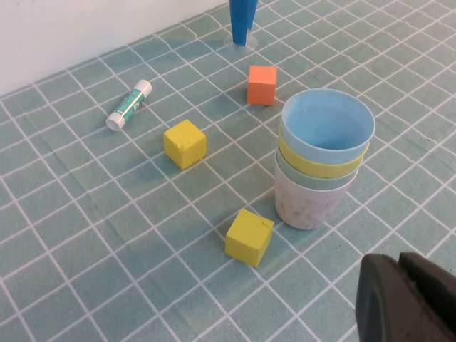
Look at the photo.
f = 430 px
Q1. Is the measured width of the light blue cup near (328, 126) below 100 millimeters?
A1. Yes

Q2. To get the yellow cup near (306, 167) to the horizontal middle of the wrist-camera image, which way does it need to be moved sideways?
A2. left

